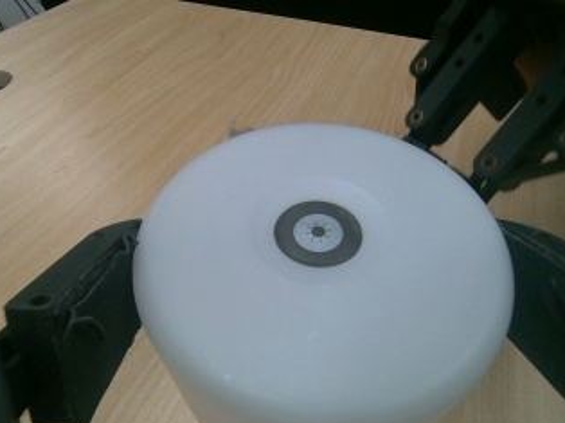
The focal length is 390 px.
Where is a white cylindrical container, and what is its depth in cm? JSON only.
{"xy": [322, 274], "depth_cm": 7.0}
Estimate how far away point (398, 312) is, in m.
0.066
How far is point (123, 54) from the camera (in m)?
0.405
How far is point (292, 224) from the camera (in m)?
0.078
